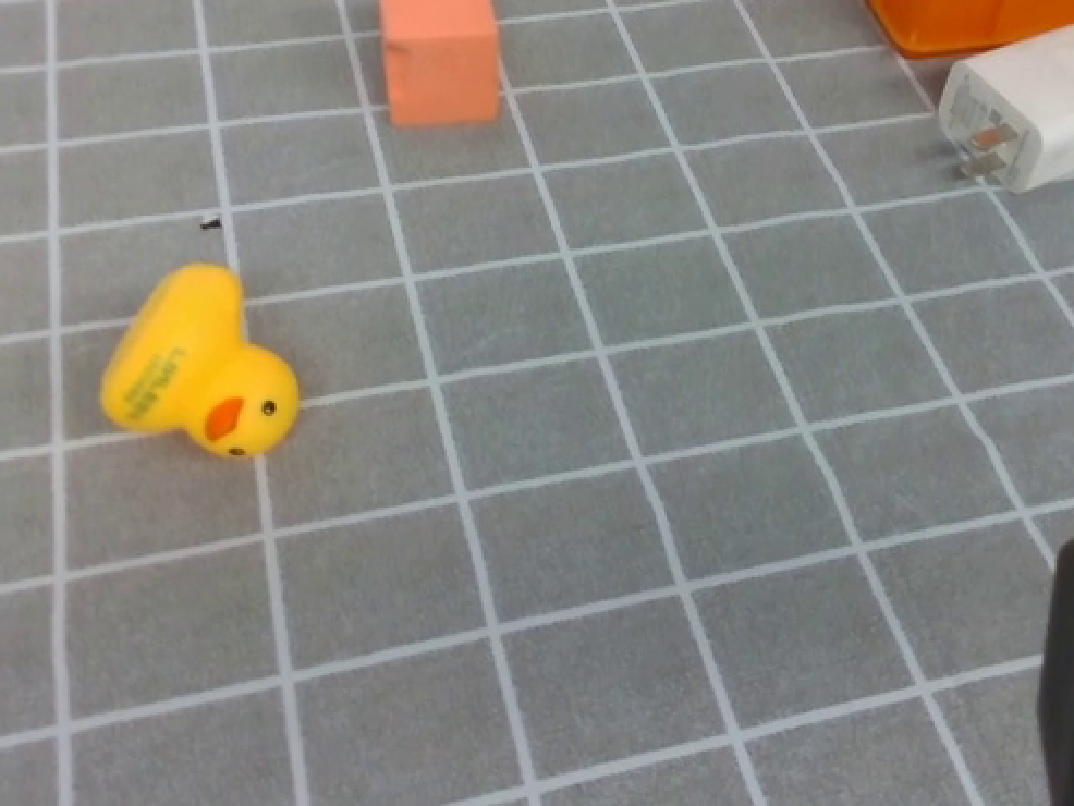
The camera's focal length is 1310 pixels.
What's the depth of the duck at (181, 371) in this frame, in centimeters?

32.7 cm.

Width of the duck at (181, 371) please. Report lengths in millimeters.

45 mm.

